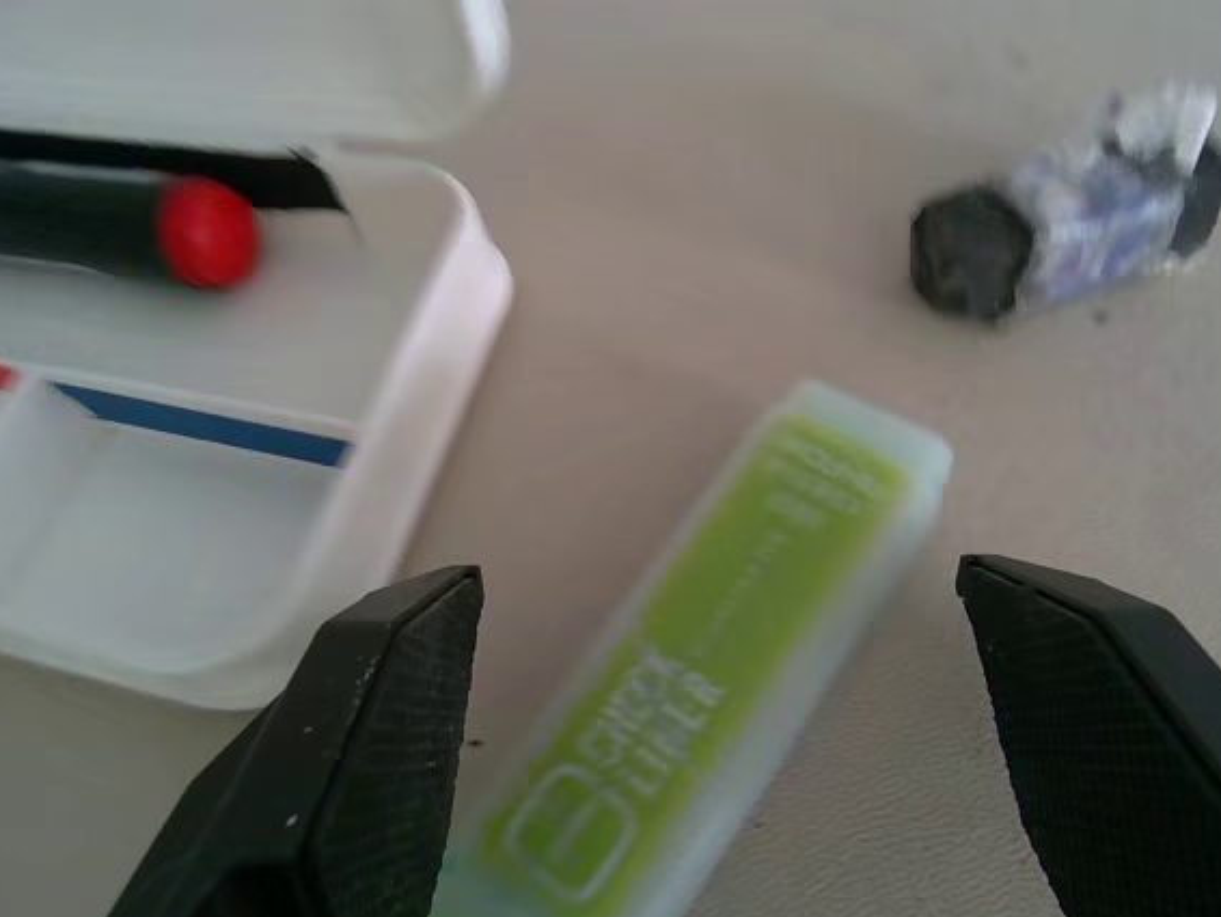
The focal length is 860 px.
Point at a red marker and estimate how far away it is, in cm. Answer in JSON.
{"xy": [128, 225], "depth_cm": 14.5}
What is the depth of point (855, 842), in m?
0.10
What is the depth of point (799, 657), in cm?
9.9
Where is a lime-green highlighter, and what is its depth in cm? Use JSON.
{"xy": [587, 853], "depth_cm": 9.2}
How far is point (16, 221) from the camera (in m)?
0.15
